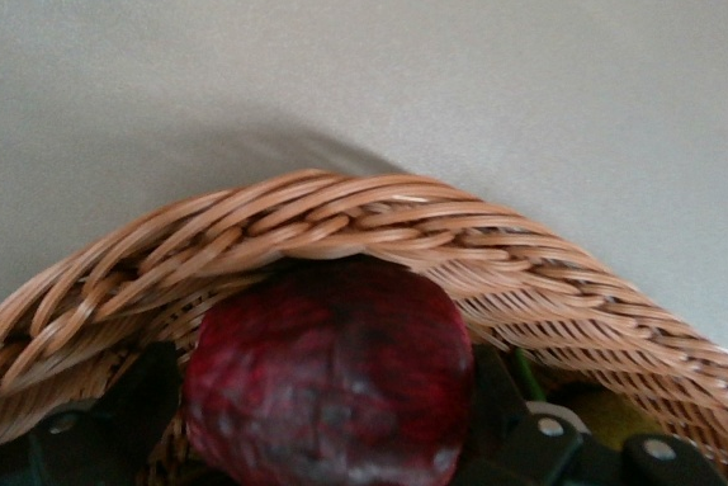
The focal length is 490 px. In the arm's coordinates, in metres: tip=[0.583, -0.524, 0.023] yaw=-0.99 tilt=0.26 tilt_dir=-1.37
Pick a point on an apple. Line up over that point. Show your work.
Apple: pixel (330, 378)
Spot straight below the gripper: (321, 372)
Gap right in the image ≈ -0.004 m
Gap up in the image ≈ 0.024 m
Image right, in the arm's axes = (cos(yaw), sin(yaw)) = (cos(-0.99), sin(-0.99)) = (0.549, -0.836)
Image up, in the arm's axes = (-sin(yaw), cos(yaw)) = (0.836, 0.549)
Move = gap right × image right + gap up × image up = -0.004 × (0.549, -0.836) + 0.024 × (0.836, 0.549) = (0.018, 0.017) m
Target = tip + move = (0.583, -0.524) + (0.018, 0.017) = (0.601, -0.507) m
Distance to move = √(0.018² + 0.017²) = 0.025 m
Lined up before moving (within 0.02 m)? 0.025 ≥ 0.02, so no
